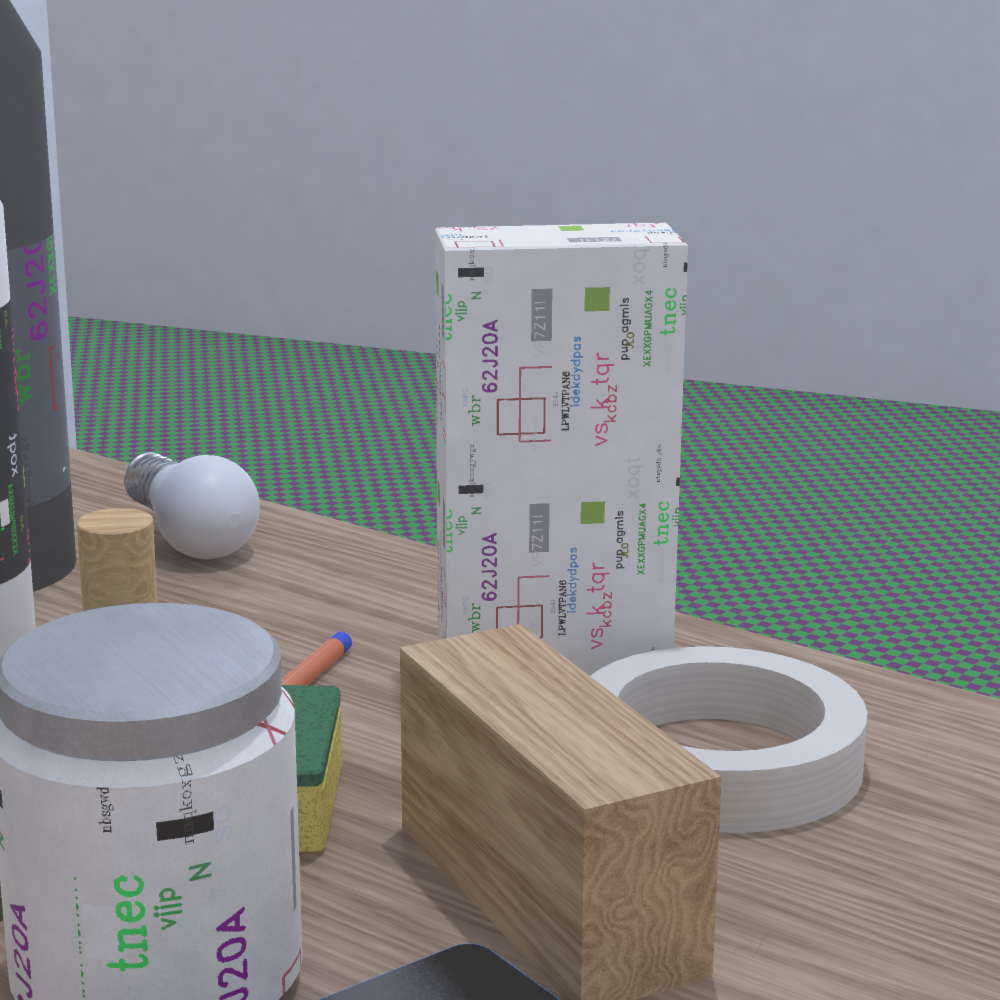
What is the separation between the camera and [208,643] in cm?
59.5

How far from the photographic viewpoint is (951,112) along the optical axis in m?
3.31

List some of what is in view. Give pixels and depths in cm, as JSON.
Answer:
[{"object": "block", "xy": [560, 814], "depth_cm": 59.8}]

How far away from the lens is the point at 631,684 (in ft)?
2.54

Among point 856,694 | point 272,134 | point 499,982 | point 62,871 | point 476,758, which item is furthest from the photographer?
point 272,134

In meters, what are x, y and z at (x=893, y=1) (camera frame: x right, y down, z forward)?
(0.629, -0.797, 3.282)

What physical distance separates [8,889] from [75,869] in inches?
1.35

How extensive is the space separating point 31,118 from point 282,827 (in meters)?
0.40

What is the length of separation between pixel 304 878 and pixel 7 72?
1.216 ft

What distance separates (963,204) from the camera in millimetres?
3344

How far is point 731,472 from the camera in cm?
312.5

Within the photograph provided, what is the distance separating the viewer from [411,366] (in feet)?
12.06

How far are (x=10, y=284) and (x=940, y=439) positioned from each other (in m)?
2.58

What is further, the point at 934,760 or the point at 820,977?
the point at 934,760

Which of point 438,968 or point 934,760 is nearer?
point 438,968

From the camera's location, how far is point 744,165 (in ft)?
11.31

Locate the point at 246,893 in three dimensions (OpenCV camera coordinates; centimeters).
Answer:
(-7.2, 11.1, 58.0)

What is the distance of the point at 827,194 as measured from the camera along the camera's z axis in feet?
11.21
